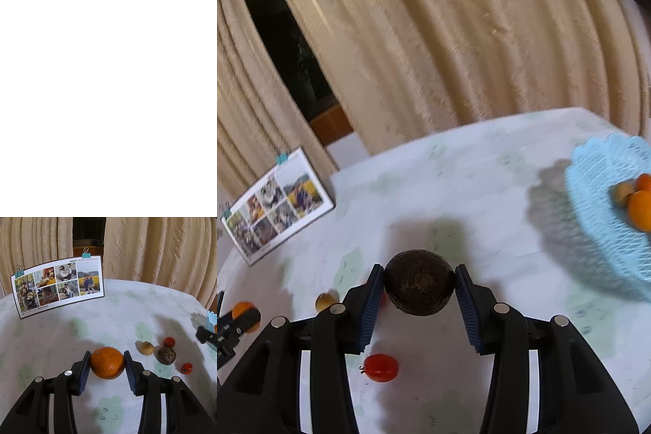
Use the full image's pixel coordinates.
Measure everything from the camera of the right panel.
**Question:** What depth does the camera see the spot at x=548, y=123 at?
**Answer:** 331 mm from the camera.

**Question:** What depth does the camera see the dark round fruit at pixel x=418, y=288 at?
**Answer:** 109 mm from the camera.

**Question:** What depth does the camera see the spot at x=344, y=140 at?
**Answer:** 673 mm from the camera.

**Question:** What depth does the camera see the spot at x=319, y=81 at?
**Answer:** 1196 mm from the camera.

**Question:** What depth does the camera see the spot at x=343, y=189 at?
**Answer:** 410 mm from the camera.

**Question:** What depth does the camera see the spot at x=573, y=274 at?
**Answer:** 141 mm from the camera.

